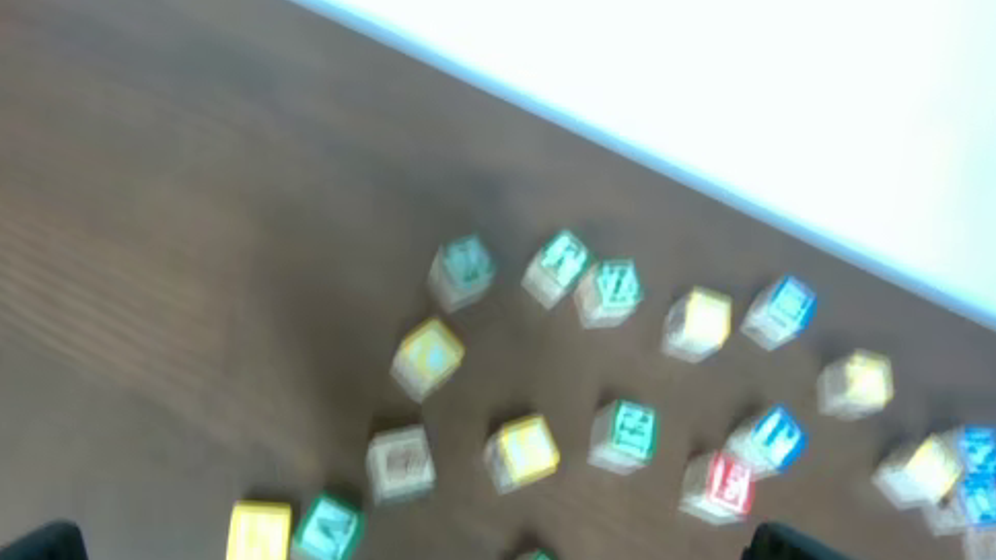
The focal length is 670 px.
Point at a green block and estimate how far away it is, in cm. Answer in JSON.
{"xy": [326, 542], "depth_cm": 35.4}
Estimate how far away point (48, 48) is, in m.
0.475
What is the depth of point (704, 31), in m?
0.453
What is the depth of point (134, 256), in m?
0.426
